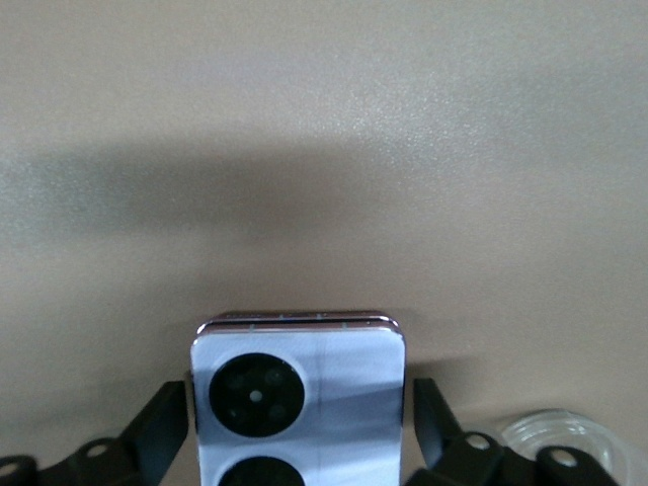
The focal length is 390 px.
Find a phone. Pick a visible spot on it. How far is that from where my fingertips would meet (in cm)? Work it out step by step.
Where the fingertips would meet: at (300, 387), depth ≈ 16.4 cm
Phone: at (299, 409), depth ≈ 13.7 cm
Ahead = object depth - fingertip depth = 13.7 - 16.4 = -2.7 cm
Right of the fingertips ≈ 0.1 cm
Down from the fingertips ≈ -0.2 cm
Total distance = √(ahead² + right² + down²) = √((-2.7)² + 0.1² + (-0.2)²) = 2.7 cm
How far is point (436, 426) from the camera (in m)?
0.117
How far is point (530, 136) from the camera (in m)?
0.135
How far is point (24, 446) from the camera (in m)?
0.152
